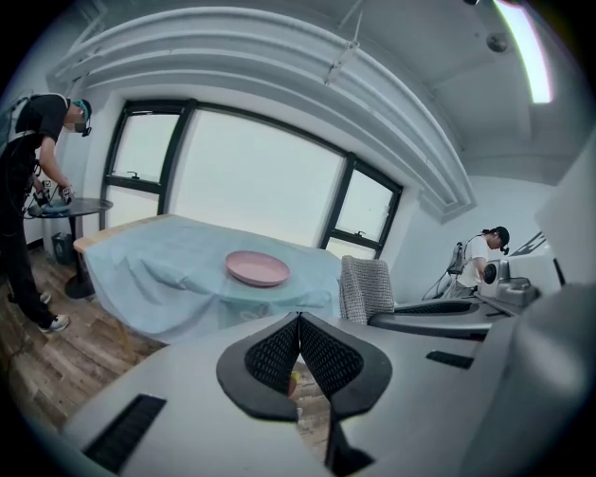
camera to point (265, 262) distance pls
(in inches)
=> 23.8 in
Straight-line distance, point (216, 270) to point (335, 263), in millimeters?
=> 729 mm
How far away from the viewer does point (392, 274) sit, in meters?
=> 1.529 m
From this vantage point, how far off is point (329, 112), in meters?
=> 0.944 m
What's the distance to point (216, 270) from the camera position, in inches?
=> 16.8 in
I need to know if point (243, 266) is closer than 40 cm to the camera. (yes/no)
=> no
